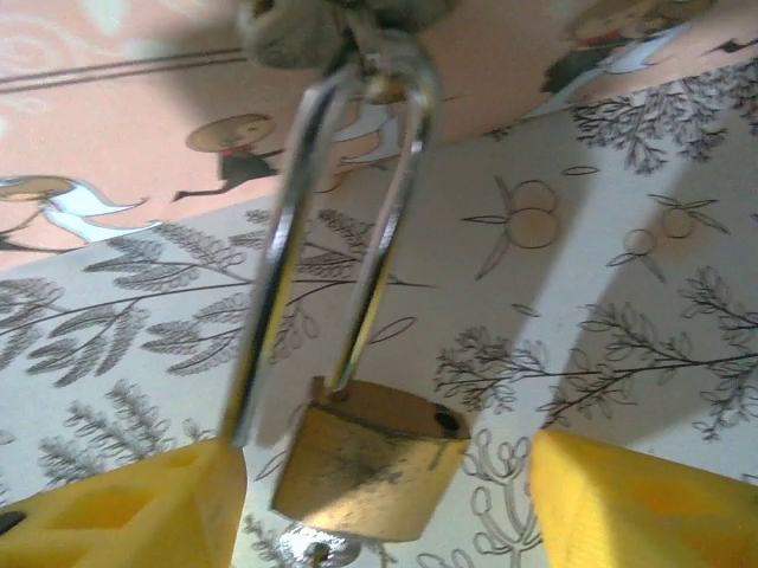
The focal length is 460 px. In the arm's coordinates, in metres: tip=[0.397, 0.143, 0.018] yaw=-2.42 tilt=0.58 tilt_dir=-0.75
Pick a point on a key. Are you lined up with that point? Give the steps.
Key: pixel (312, 547)
Where the gripper would land: (388, 459)
Error right in the picture ≈ -0.017 m
Error up in the picture ≈ -0.019 m
Picture right, in the arm's axes = (cos(yaw), sin(yaw)) = (cos(-2.42), sin(-2.42)) = (-0.751, -0.661)
Picture up, in the arm's axes = (-sin(yaw), cos(yaw)) = (0.661, -0.751)
Move = error right × picture right + error up × picture up = -0.017 × (-0.751, -0.661) + (-0.019) × (0.661, -0.751) = (0.000, 0.026) m
Target = tip + move = (0.397, 0.143) + (0.000, 0.026) = (0.397, 0.169) m
Length of the move = √(0.000² + 0.026²) = 0.026 m
Lined up (within 0.02 m)? 0.026 ≥ 0.02, so no
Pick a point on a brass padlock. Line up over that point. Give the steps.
Brass padlock: pixel (373, 460)
Where the gripper would land: (388, 459)
Error right in the picture ≈ -0.002 m
Error up in the picture ≈ 0.003 m
Picture right, in the arm's axes = (cos(yaw), sin(yaw)) = (cos(-2.42), sin(-2.42)) = (-0.751, -0.661)
Picture up, in the arm's axes = (-sin(yaw), cos(yaw)) = (0.661, -0.751)
Move = error right × picture right + error up × picture up = -0.002 × (-0.751, -0.661) + 0.003 × (0.661, -0.751) = (0.003, -0.001) m
Target = tip + move = (0.397, 0.143) + (0.003, -0.001) = (0.400, 0.142) m
Length of the move = √(0.003² + (-0.001)²) = 0.003 m
Already lined up (within 0.02 m)? 0.003 < 0.02, so yes
